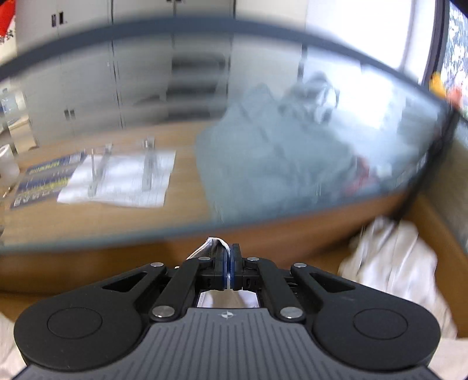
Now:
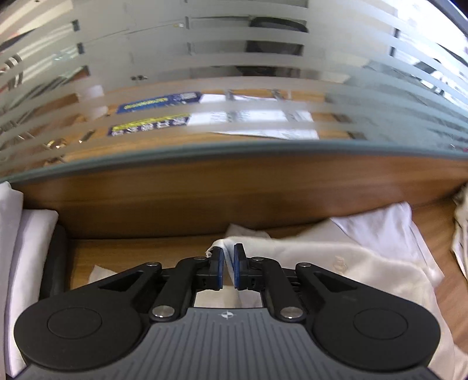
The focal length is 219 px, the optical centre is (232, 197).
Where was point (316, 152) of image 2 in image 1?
[56, 251]
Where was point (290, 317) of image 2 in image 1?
on the gripper
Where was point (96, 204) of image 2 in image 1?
out of view
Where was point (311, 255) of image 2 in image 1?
hidden
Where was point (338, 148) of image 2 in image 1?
[70, 248]
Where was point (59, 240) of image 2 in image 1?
out of view
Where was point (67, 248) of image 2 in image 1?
out of view
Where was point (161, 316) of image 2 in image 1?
on the gripper
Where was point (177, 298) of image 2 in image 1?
on the gripper
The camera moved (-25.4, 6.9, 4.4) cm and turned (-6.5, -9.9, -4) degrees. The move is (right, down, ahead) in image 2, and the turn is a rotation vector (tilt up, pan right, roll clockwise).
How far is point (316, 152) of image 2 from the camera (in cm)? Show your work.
Match in image 1: (56, 251)
Lens distortion: too large to triangulate
Depth ~ 18.7 cm
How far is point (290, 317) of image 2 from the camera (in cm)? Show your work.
Match in image 1: it moves with the camera, so can't triangulate
Depth ~ 5.6 cm
